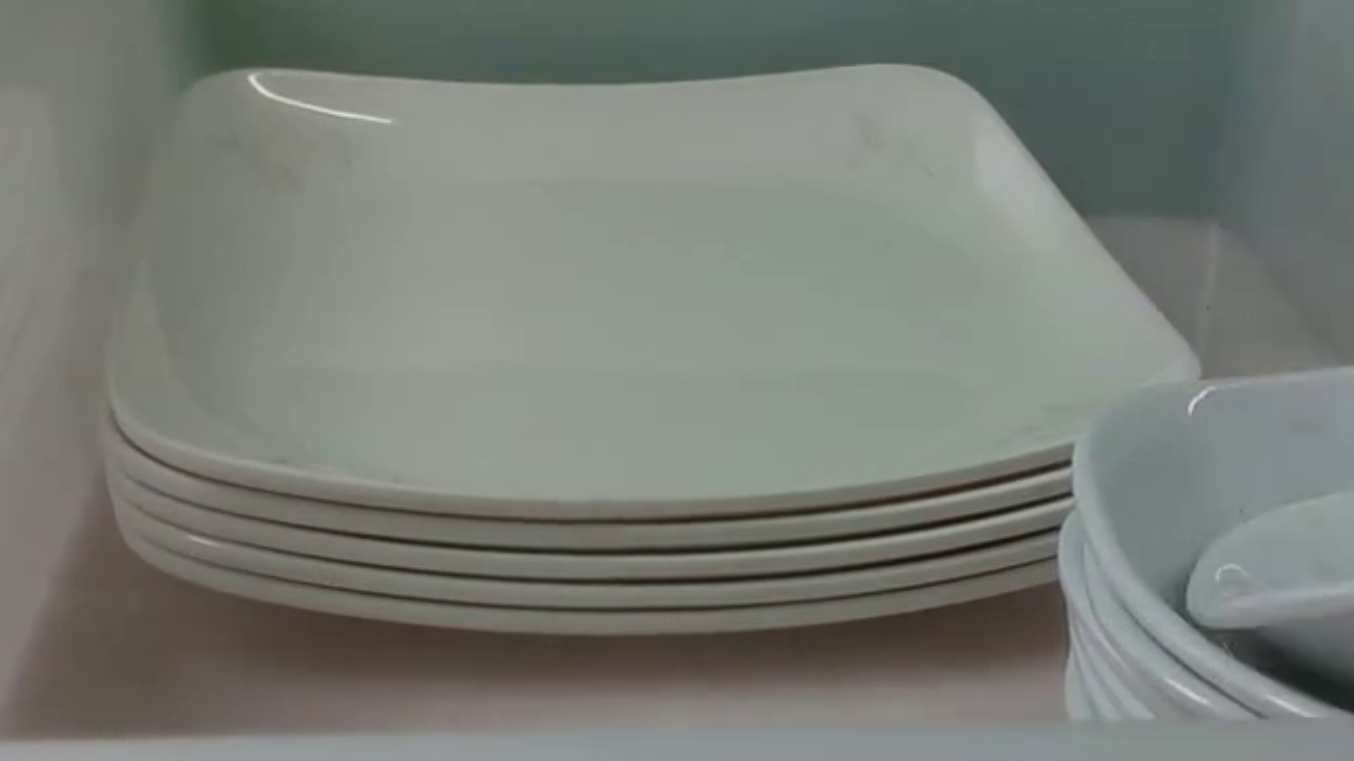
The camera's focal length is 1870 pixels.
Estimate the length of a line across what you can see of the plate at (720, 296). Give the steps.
Physical size ≈ 22.3 cm
Edges: (127, 297), (1138, 290)
Size in the image = sqrt((1138 - 127)^2 + (297 - 290)^2) = 1011 px
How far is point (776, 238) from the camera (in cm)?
48.8
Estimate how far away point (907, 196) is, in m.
0.501
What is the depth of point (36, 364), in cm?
38.1
